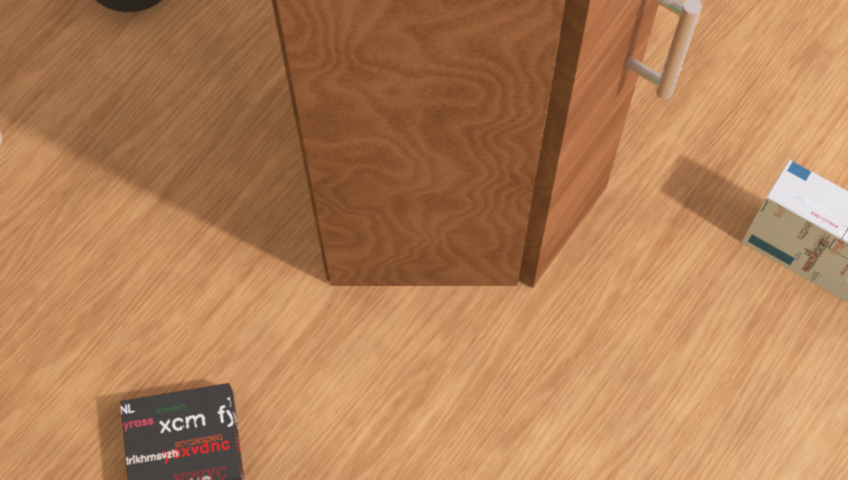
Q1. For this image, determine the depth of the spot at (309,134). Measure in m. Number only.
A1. 0.88

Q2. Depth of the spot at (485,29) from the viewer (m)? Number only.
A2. 0.76

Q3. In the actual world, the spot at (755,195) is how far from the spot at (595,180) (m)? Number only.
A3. 0.16

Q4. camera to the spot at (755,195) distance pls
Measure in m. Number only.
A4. 1.16

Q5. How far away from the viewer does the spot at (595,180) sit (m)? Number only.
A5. 1.09

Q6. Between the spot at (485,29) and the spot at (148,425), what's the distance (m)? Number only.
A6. 0.47

